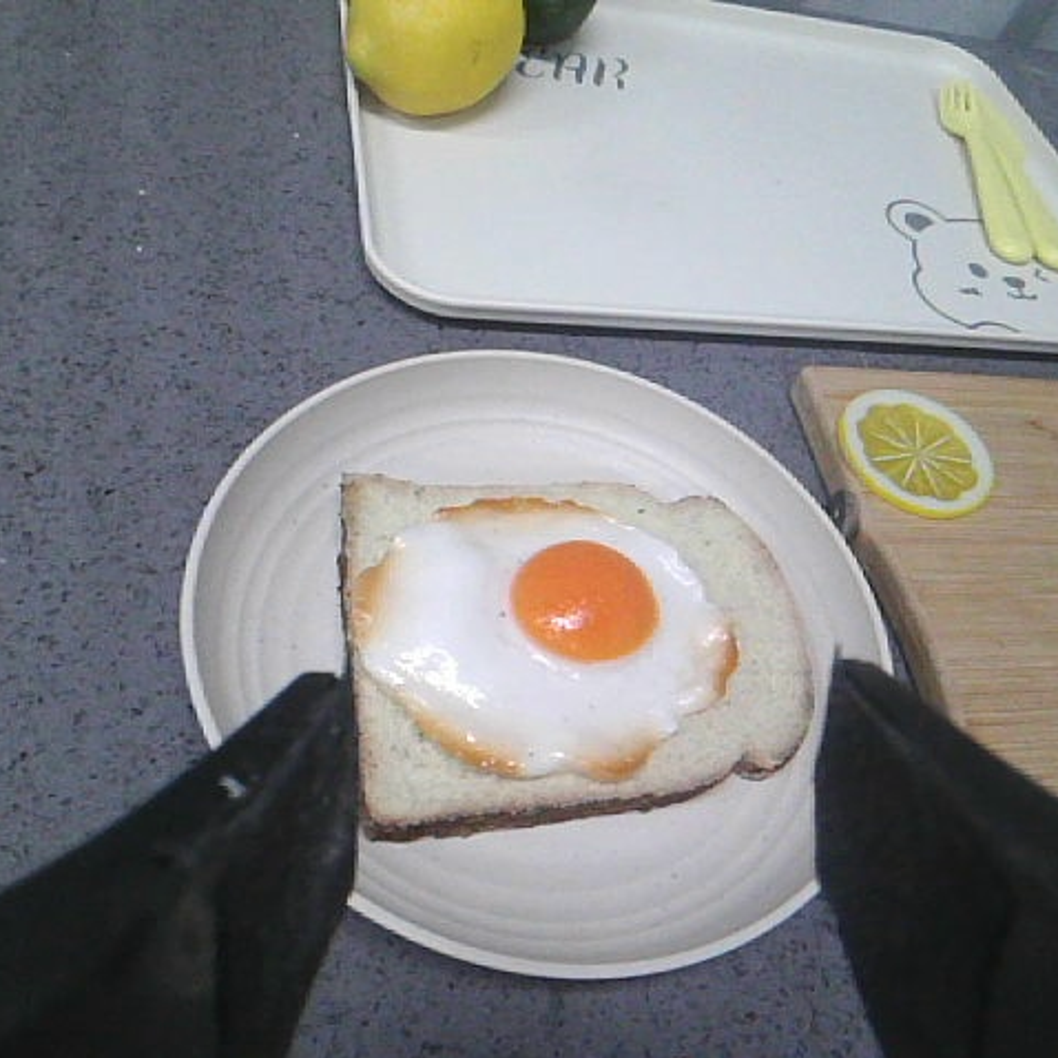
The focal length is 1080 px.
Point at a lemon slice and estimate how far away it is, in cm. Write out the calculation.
Position in the image: (908, 448)
Endpoints: (842, 411), (988, 495)
Size in pixels = √((988 − 842)² + (495 − 411)²) = 168 px
Actual size ≈ 5.9 cm
Depth = focal length × actual size / size in pixels = 1080 × 5.9 / 168 = 37.9 cm
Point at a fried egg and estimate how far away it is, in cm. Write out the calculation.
Position in the image: (545, 636)
Endpoints: (434, 517), (652, 752)
Size in pixels = √((652 − 434)² + (752 − 517)²) = 321 px
Actual size ≈ 8.9 cm
Depth = focal length × actual size / size in pixels = 1080 × 8.9 / 321 = 29.9 cm
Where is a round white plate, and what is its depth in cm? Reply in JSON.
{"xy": [658, 890], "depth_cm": 27.8}
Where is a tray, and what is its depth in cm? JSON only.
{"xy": [718, 167], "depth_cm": 52.0}
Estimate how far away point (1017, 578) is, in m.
0.368
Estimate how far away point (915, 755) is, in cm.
9.1
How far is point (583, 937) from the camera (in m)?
0.263
